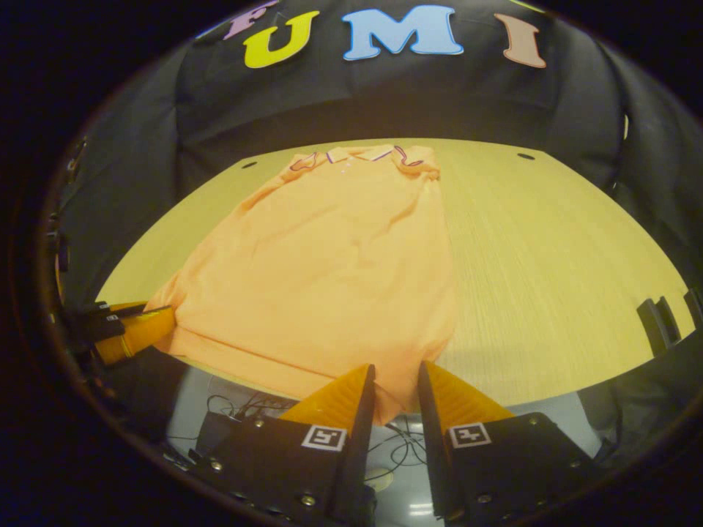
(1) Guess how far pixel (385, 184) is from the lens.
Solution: about 35.2 cm
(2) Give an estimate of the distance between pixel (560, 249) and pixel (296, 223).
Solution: about 33.7 cm
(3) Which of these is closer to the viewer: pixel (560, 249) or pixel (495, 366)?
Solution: pixel (495, 366)
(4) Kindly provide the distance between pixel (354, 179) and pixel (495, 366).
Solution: about 37.0 cm
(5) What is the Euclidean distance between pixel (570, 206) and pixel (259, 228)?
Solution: about 49.7 cm
